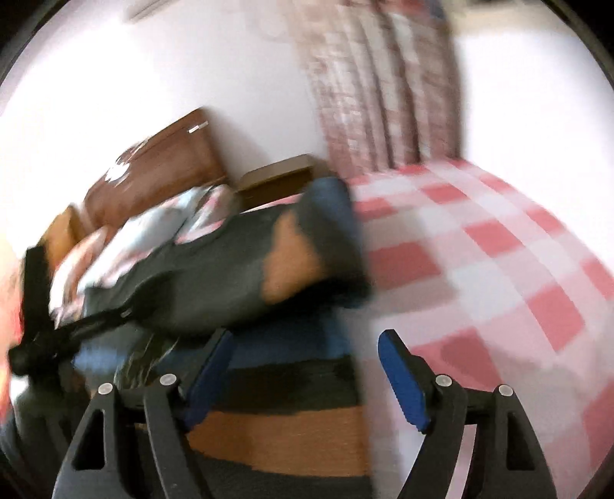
Estimate how far from the lens the checked bed @ (499, 238) is.
[A] 0.29 meters
[B] 0.18 meters
-> B
How far away does the spot at pixel (235, 201) sit from the point where this was shot?
[A] 1.48 meters
[B] 2.90 meters
[C] 5.70 meters
-> A
From the camera, how far is the spot at pixel (252, 337)?
[A] 0.34 meters
[B] 0.68 meters
[C] 0.17 meters
-> C
Give me the range from the camera to the spot at pixel (395, 199).
[A] 0.50 meters
[B] 0.28 meters
-> B
Could you estimate how far the spot at pixel (409, 304) is from the camera?
[A] 0.24 meters
[B] 0.16 meters
-> B
Work out how far the spot at pixel (420, 108) is from the camera's viewpoint.
[A] 2.24 meters
[B] 1.15 meters
[C] 0.31 meters
[D] 0.59 meters
-> C
For this photo, is the spot at pixel (220, 116) or the spot at pixel (253, 389) closer to the camera?
[A] the spot at pixel (253, 389)
[B] the spot at pixel (220, 116)
-> A
